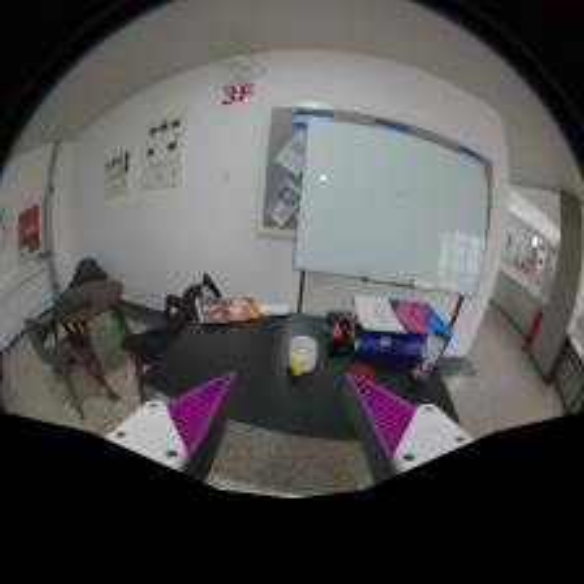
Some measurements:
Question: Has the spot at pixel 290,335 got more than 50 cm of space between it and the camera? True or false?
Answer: True.

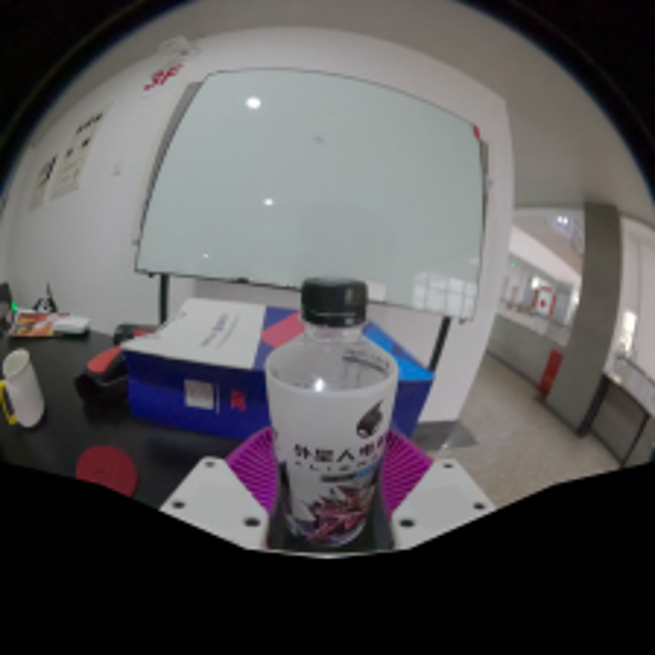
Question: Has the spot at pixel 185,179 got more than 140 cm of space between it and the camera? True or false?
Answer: False.

